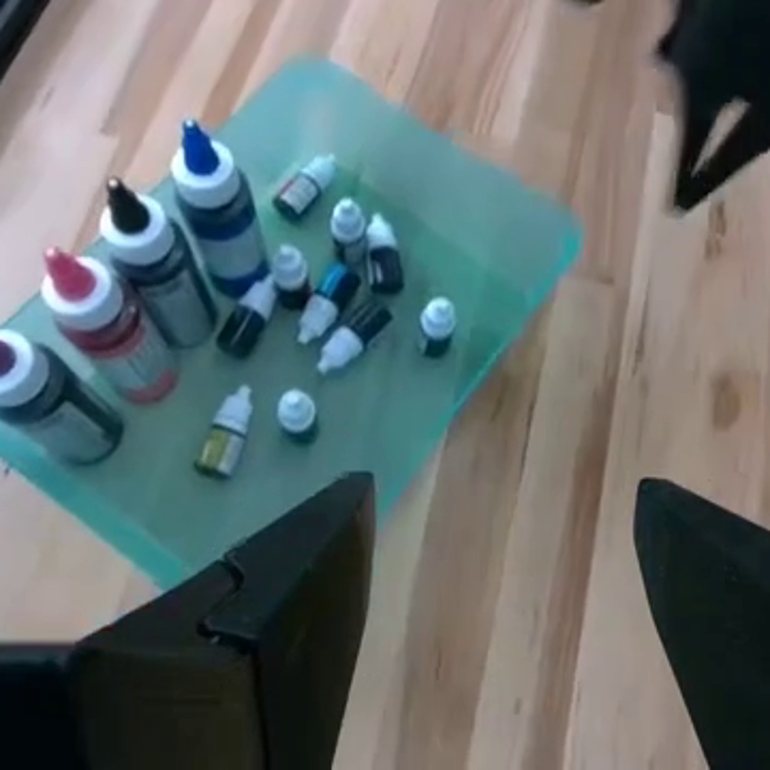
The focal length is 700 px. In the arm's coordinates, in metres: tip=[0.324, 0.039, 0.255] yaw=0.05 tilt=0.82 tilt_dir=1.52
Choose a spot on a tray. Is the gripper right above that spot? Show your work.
Tray: pixel (503, 225)
Where the gripper would land: (429, 664)
Gap right in the picture ≈ 0.038 m
Gap up in the picture ≈ 0.229 m
Picture right, in the arm's axes = (cos(yaw), sin(yaw)) = (cos(0.05), sin(0.05)) = (0.999, 0.050)
Picture up, in the arm's axes = (-sin(yaw), cos(yaw)) = (-0.050, 0.999)
Move = gap right * picture right + gap up * picture up = 0.038 * (0.999, 0.050) + 0.229 * (-0.050, 0.999) = (0.027, 0.231) m
Goal = tip + move = (0.324, 0.039) + (0.027, 0.231) = (0.351, 0.270) m
Length of the move = sqrt(0.027^2 + 0.231^2) = 0.233 m
Lined up (within 0.02 m)? 0.233 >= 0.02, so no
